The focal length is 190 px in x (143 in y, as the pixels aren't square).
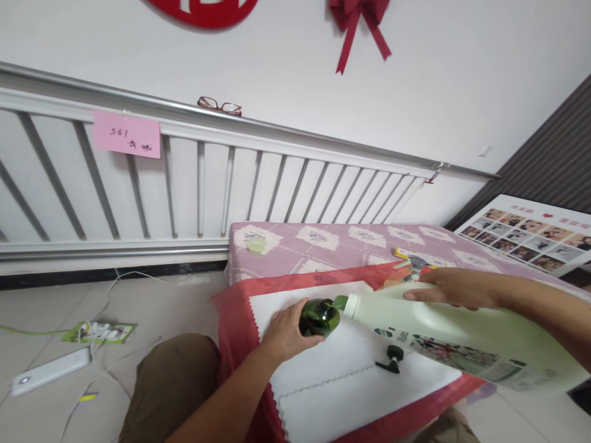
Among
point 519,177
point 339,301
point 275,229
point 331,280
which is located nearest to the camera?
point 339,301

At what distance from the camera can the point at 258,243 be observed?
0.703 meters

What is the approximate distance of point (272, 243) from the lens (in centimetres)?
76.6

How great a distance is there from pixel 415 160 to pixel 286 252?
92.7 centimetres

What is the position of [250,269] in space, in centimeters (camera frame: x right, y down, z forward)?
(-14.1, 19.8, 59.6)

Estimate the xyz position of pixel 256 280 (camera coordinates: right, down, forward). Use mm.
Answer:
(-116, 229, 561)

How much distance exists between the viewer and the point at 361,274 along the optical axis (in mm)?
695

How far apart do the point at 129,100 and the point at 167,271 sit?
3.253 ft

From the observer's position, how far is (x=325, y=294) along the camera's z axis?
21.39 inches

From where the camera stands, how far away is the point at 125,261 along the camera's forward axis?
91.0 centimetres

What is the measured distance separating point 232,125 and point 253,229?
505mm

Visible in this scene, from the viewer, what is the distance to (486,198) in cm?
149.4

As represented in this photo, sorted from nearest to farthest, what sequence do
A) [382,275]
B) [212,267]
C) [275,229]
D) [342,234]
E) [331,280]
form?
[331,280], [382,275], [275,229], [342,234], [212,267]

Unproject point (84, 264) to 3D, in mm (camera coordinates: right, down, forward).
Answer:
(-961, 255, 850)

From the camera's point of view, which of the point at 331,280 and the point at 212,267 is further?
the point at 212,267

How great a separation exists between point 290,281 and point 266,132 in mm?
663

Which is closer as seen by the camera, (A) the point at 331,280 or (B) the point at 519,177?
(A) the point at 331,280

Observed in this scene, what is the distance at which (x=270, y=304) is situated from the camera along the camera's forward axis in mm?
483

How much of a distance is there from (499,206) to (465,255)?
0.751 meters

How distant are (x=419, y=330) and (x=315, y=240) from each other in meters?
0.593

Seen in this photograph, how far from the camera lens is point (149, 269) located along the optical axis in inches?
39.20

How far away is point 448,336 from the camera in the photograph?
0.886 ft

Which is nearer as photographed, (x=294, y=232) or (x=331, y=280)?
(x=331, y=280)
